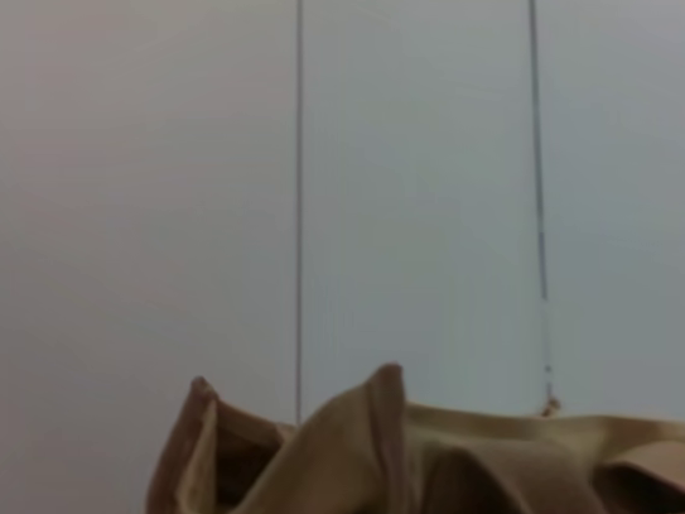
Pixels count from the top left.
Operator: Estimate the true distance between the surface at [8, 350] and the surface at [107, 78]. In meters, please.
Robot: 0.169 meters.
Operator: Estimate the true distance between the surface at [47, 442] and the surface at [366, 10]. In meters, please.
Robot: 0.388 meters.
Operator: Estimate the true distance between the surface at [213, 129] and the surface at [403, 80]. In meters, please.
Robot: 0.178 meters.
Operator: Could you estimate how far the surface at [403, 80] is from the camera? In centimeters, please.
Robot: 60.8 centimeters.
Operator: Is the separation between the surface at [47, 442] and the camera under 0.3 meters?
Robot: No.
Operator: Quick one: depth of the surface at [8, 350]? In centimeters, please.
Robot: 43.4 centimeters.
